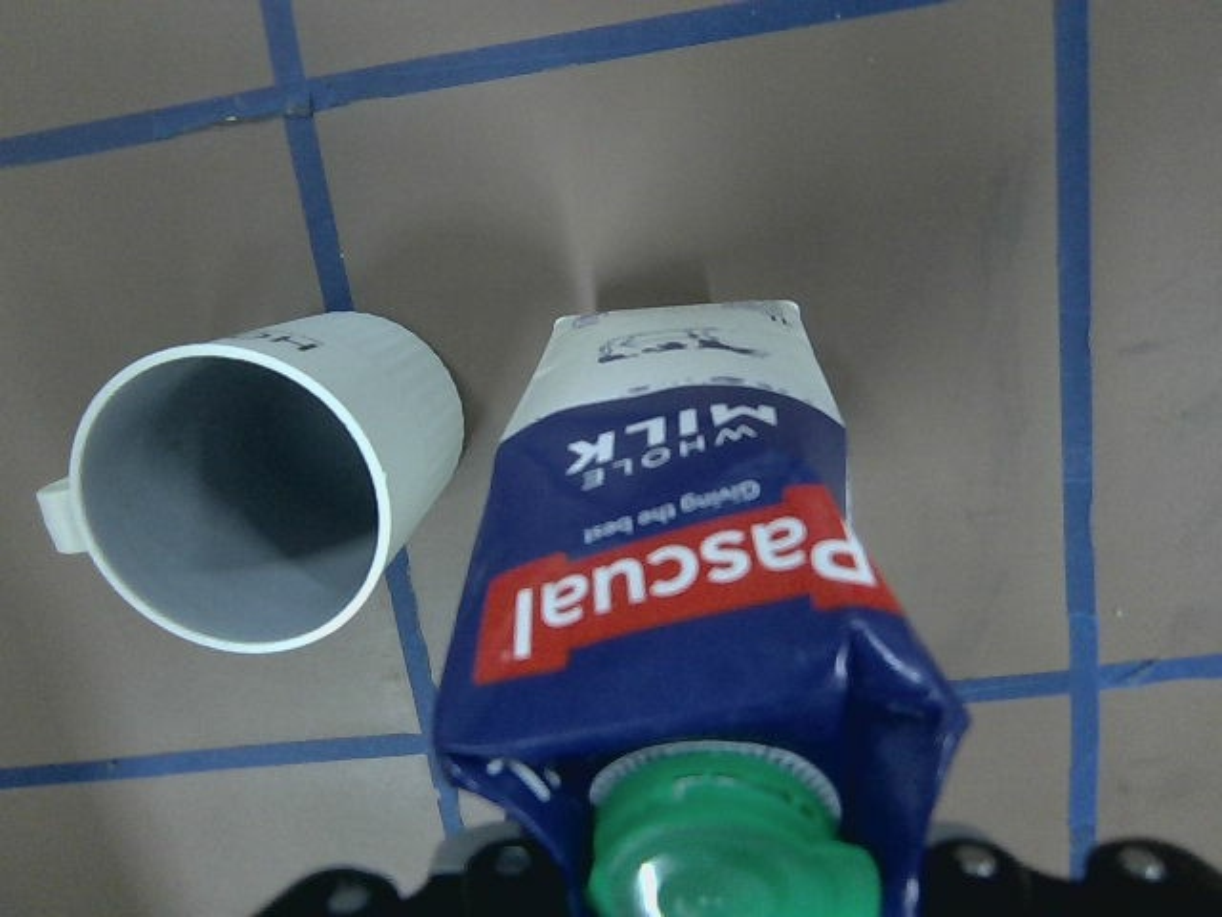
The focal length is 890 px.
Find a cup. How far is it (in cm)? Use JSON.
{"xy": [256, 469], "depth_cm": 30.5}
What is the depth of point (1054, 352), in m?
0.292
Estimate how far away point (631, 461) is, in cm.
14.9
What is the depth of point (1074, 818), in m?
0.340
